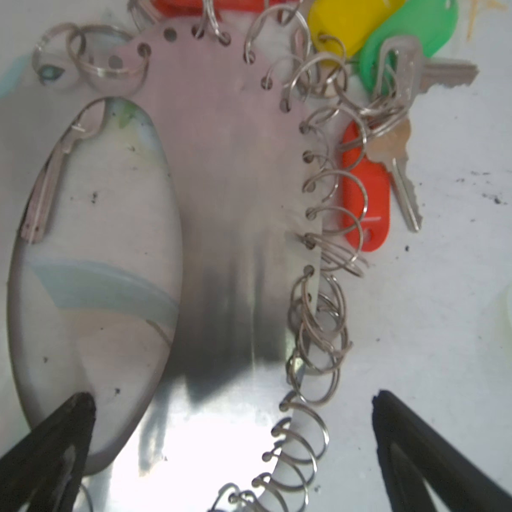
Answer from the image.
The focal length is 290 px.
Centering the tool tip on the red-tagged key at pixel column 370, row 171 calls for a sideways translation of 5.5cm to the right.
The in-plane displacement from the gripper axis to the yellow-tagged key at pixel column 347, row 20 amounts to 4.3cm to the right and 10.9cm up.
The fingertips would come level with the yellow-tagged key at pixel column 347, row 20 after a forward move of 6.4cm.
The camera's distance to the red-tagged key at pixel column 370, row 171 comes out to 11.2cm.
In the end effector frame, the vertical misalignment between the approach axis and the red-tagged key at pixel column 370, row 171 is 6.2cm up.
